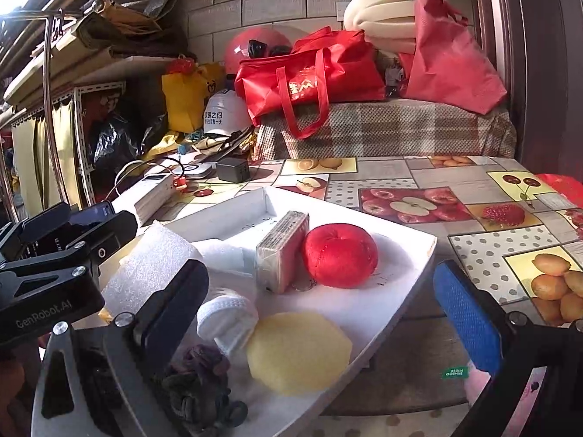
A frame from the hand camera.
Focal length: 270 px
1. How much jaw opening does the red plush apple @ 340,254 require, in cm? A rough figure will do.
6 cm.
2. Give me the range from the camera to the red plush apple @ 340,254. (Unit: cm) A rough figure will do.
22 cm.
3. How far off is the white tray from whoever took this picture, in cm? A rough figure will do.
20 cm.
